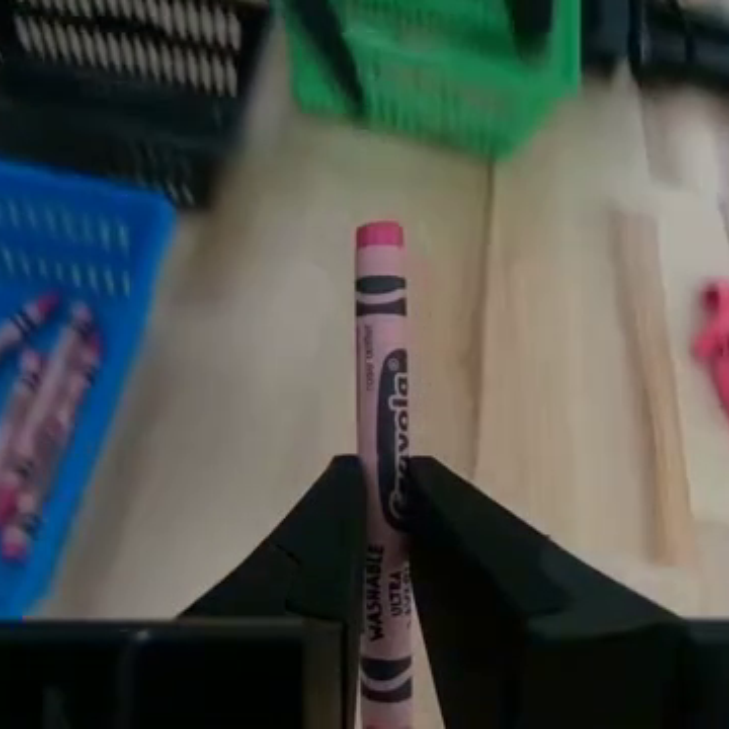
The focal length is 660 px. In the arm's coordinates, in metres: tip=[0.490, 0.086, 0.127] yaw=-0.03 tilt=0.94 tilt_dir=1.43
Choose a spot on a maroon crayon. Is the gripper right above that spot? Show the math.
Maroon crayon: pixel (383, 406)
Going straight down, the gripper lands at: (302, 638)
Gap right in the picture ≈ -0.004 m
Gap up in the picture ≈ 0.008 m
Picture right, in the arm's axes = (cos(yaw), sin(yaw)) = (cos(-0.03), sin(-0.03)) = (1.000, -0.030)
Picture up, in the arm's axes = (-sin(yaw), cos(yaw)) = (0.030, 1.000)
Move = gap right · picture right + gap up · picture up = -0.004 · (1.000, -0.030) + 0.008 · (0.030, 1.000) = (-0.004, 0.008) m
New position = tip + move = (0.490, 0.086) + (-0.004, 0.008) = (0.486, 0.094) m
Length of the move = √((-0.004)² + 0.008²) = 0.009 m
Lined up (within 0.02 m)? 0.009 < 0.02, so yes
